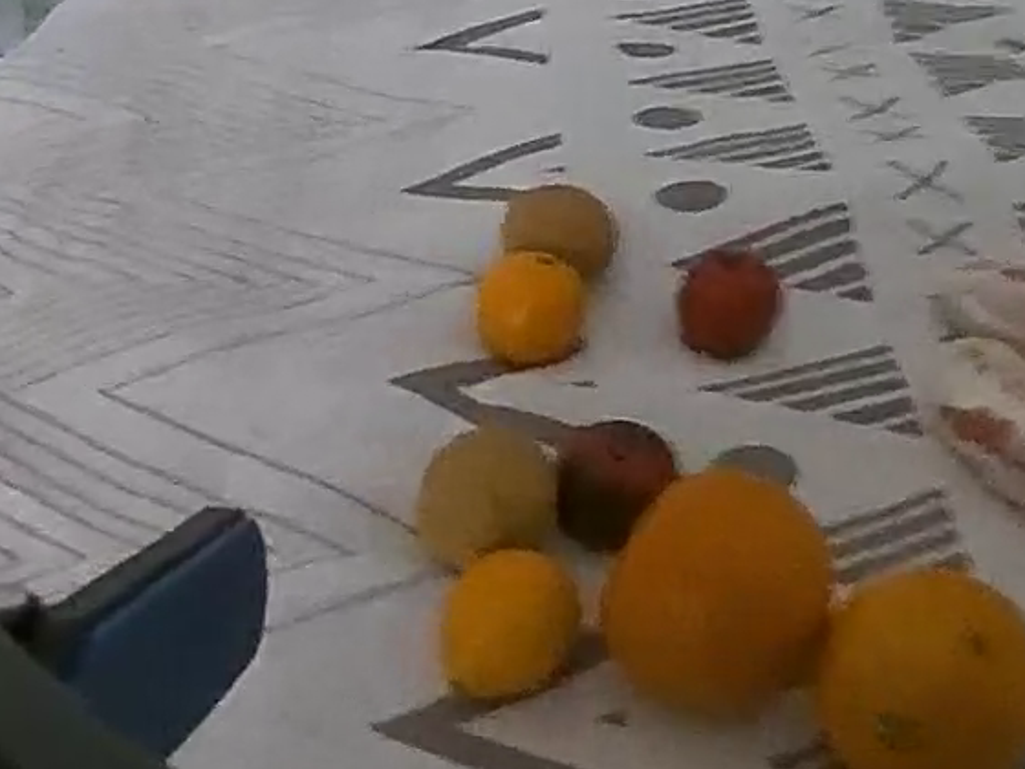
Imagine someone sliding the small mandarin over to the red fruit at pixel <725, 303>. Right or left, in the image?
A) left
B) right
B
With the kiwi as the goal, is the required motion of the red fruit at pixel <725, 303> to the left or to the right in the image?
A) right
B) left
B
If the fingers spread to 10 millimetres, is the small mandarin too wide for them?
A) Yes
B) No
A
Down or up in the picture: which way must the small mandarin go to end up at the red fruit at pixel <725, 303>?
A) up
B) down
A
